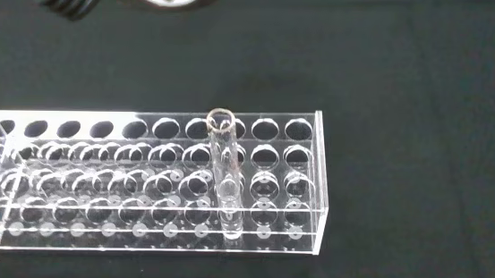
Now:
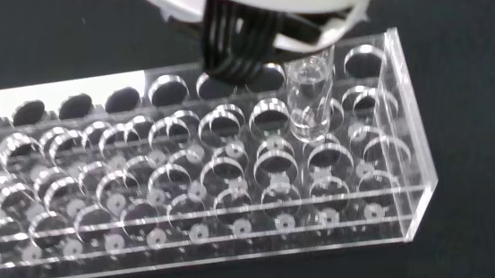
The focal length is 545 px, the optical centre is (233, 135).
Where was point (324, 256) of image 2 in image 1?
[257, 258]
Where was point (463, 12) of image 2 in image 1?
[381, 104]
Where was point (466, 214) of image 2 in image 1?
[358, 242]
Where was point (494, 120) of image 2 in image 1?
[389, 181]
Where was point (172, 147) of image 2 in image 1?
[161, 168]
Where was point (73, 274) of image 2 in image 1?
[77, 249]
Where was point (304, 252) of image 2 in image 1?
[244, 254]
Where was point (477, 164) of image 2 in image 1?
[372, 210]
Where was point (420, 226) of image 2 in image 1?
[322, 244]
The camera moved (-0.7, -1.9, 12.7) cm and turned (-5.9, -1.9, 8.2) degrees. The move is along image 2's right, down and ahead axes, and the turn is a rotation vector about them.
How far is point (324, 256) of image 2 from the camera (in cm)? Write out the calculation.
Same point in image 1: (257, 258)
Lens distortion: small
Without the rotation = (257, 258) rotated by (5.9, 1.9, -8.2) degrees = (288, 195)
Shift in y = 195 - 256 = -61 px
Pixels from centre = 195 - 135 = 60 px
Depth = (focal length × move down - pixels from centre × move ahead) / shift = (545 × (-1.9) - 60 × 12.7) / (-61) = (-1035.5 - 762) / (-61) = -1797.5 / (-61) = 29.5 cm
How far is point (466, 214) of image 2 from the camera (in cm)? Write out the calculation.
Same point in image 1: (358, 242)
Lens distortion: small
Without the rotation = (358, 242) rotated by (5.9, 1.9, -8.2) degrees = (385, 166)
Shift in x = 385 - 466 = -81 px
Pixels from centre = 385 - 233 = 152 px
Depth = (focal length × move right - pixels from centre × move ahead) / shift = (545 × (-0.7) - 152 × 12.7) / (-81) = (-381.5 - 1930.4) / (-81) = -2311.9 / (-81) = 28.5 cm
